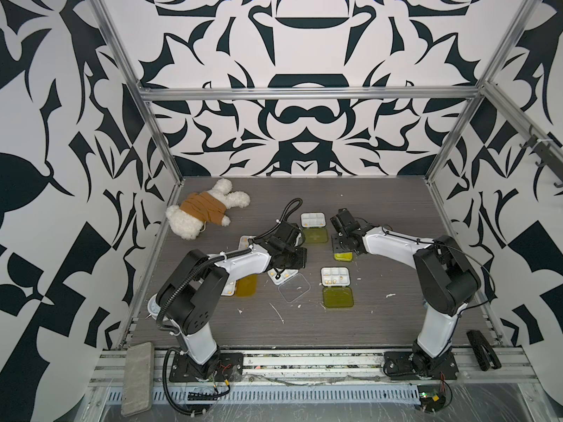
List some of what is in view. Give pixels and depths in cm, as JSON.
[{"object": "grey sponge block", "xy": [138, 380], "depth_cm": 70.7}, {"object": "white plush bunny toy", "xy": [187, 220], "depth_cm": 97.6}, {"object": "green circuit board", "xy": [432, 397], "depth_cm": 71.6}]
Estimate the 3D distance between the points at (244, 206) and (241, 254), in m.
0.545
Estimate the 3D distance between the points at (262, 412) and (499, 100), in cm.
113.8
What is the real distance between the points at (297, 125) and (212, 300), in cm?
78.3
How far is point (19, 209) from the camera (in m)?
0.539
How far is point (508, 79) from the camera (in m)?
0.838
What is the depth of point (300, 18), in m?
0.788
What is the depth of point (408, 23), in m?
0.796
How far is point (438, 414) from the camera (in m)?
0.691
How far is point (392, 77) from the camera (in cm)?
92.9
